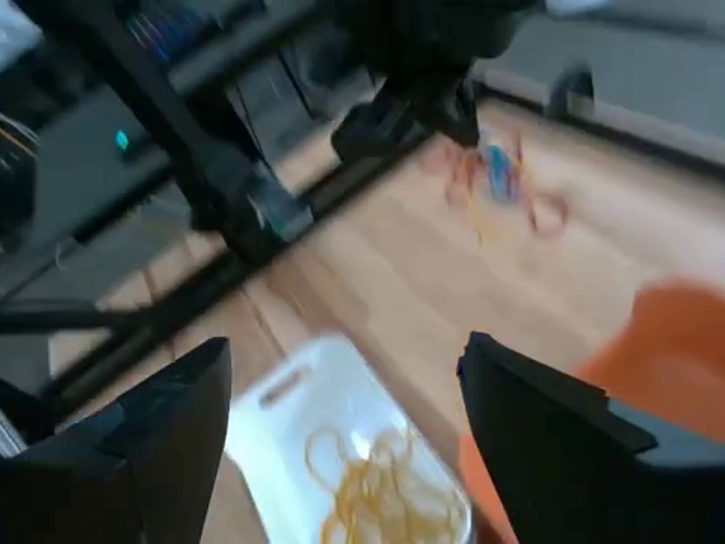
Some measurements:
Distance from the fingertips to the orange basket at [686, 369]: 36.9cm.
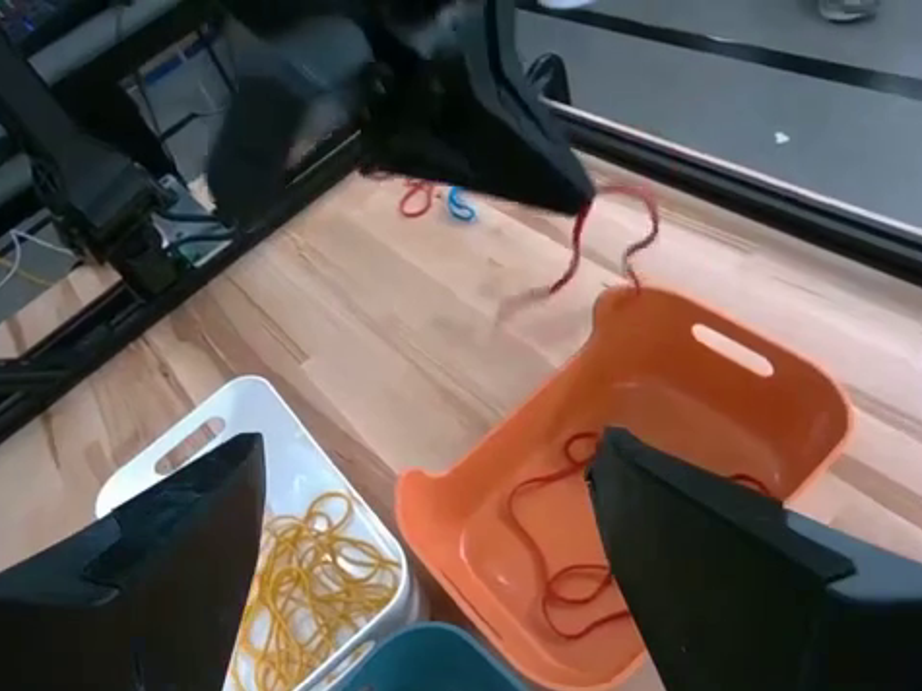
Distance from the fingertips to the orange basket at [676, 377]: 33.4cm.
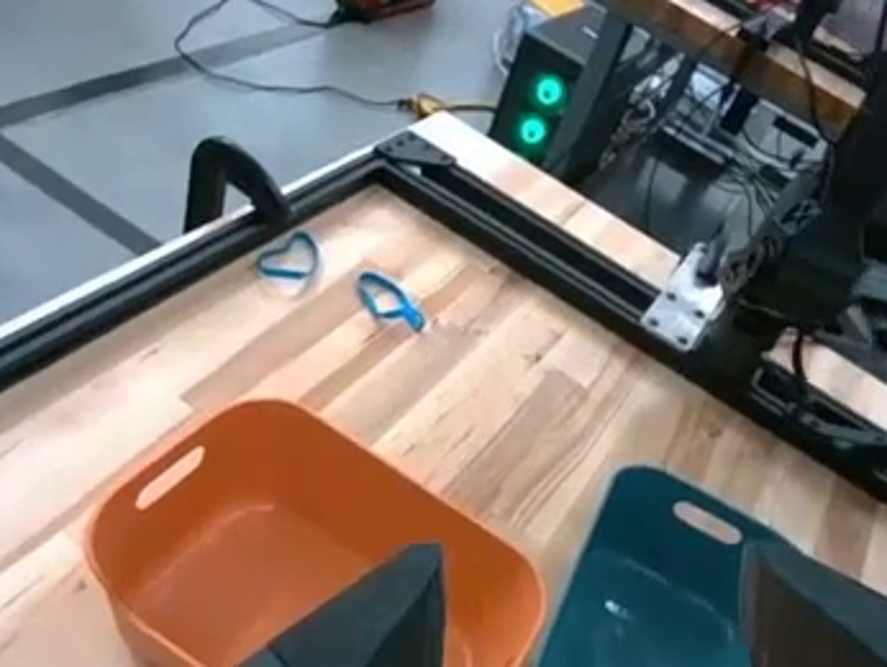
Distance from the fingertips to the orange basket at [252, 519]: 42.4cm.
